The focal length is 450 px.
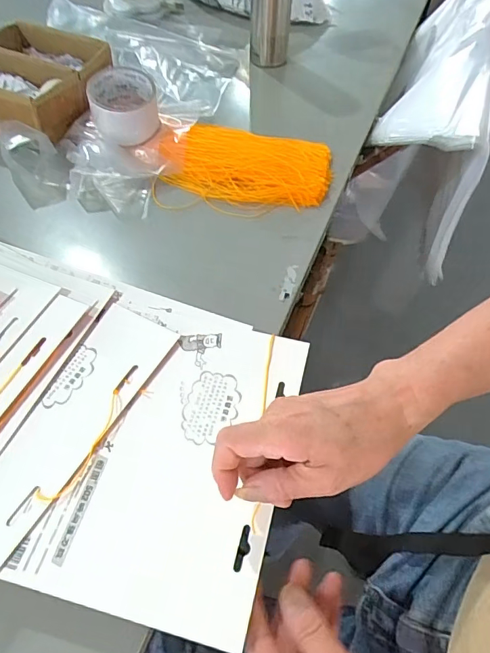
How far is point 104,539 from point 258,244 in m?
0.332

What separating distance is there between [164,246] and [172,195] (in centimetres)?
9.3

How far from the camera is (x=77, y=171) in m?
0.541

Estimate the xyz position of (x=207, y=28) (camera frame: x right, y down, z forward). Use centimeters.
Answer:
(-7.0, -55.7, 83.1)

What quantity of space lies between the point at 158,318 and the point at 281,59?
56.0 centimetres

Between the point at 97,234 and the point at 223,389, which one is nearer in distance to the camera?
the point at 223,389

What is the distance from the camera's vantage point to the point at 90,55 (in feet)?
2.144

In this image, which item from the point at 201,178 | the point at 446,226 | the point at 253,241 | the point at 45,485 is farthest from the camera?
the point at 446,226

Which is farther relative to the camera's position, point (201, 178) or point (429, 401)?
point (201, 178)

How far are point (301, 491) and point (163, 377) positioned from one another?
157 mm

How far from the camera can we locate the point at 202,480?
33.9 centimetres

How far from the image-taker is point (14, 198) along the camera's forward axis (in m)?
0.555

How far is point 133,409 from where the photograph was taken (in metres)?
0.365

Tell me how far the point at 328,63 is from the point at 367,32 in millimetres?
149

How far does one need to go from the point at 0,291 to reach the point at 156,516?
0.831 feet

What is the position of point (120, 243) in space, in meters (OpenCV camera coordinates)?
(-0.140, -0.094, 0.503)

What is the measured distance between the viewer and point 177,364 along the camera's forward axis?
1.282 feet

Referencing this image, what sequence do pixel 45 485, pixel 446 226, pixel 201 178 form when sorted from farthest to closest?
pixel 446 226
pixel 201 178
pixel 45 485

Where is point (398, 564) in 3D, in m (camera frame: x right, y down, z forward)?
(0.138, 0.215, 0.401)

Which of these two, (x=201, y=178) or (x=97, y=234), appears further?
(x=201, y=178)

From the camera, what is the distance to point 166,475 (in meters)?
0.341

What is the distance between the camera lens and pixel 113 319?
16.26 inches

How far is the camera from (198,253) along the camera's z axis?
0.497 m
